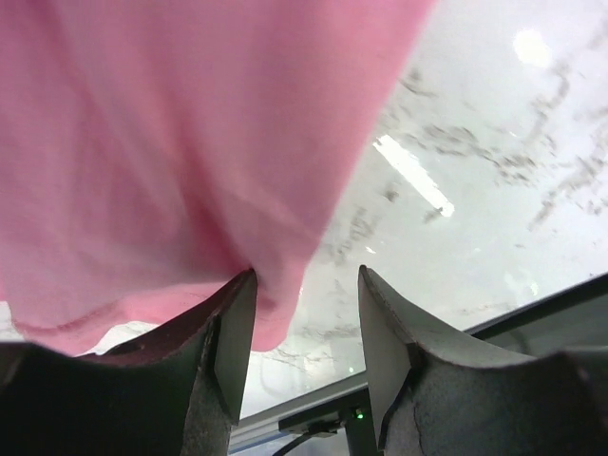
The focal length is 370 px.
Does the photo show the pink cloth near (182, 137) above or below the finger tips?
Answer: Above
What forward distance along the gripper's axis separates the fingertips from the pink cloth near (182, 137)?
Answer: 0.7 centimetres
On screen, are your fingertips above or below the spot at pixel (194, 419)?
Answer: Above
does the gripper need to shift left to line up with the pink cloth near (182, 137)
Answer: Yes
